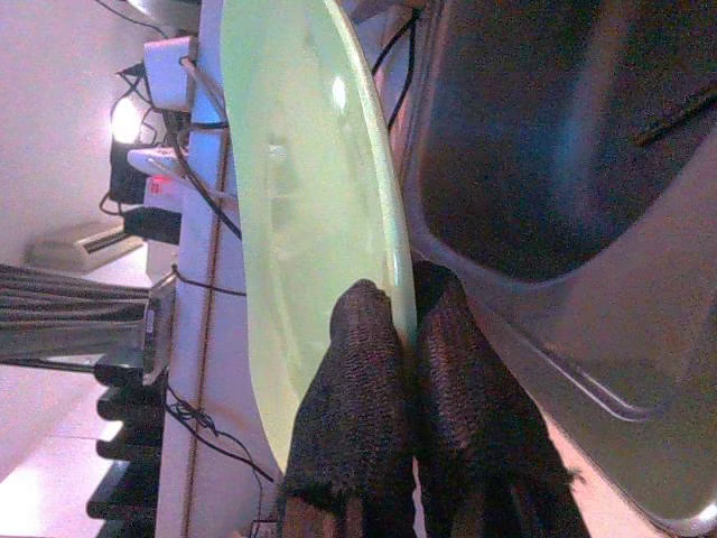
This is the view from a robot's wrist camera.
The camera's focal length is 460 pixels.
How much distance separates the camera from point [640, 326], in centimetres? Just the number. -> 12.8
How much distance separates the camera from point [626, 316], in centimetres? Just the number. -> 13.4
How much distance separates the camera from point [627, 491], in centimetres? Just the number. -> 12.2
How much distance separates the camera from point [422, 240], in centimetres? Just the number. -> 39.5
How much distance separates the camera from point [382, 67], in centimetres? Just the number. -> 51.1
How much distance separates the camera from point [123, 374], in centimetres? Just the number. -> 61.3
